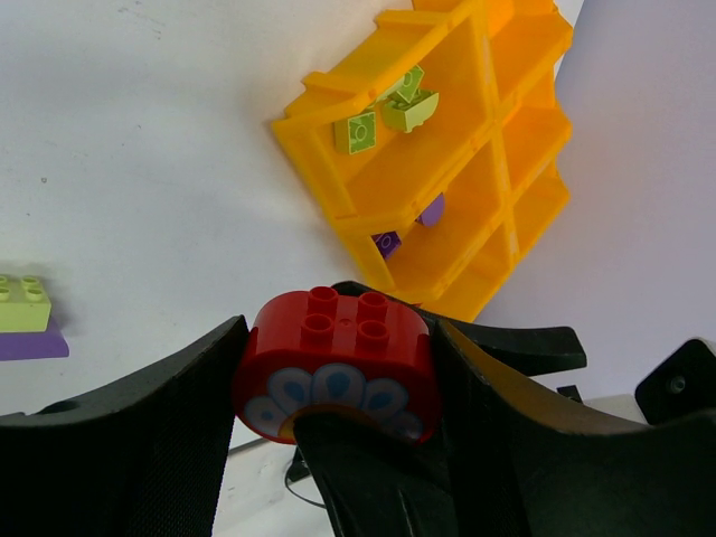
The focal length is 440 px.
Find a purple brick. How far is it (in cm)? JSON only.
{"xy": [386, 243], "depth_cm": 47.0}
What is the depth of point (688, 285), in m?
0.553
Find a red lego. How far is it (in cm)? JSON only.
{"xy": [324, 351], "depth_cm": 11.4}
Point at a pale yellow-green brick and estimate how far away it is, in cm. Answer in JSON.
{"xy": [26, 307], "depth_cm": 25.1}
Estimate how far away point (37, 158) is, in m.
0.252
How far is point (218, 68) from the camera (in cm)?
30.1
